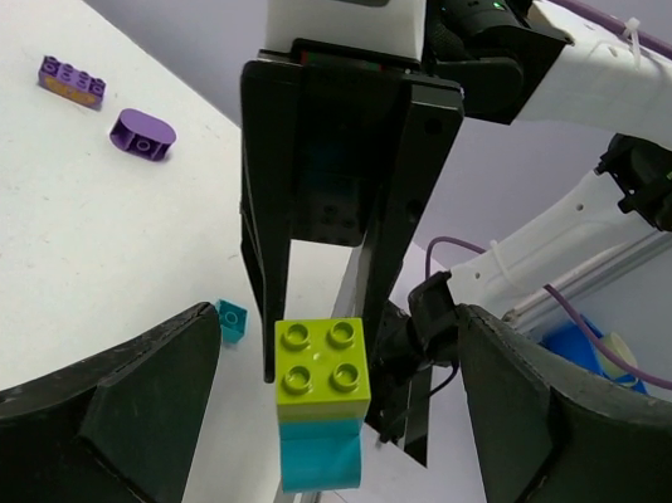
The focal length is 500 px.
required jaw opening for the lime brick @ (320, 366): 3.1 cm
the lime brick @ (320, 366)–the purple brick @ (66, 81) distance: 51.1 cm
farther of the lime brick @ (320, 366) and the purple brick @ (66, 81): The purple brick
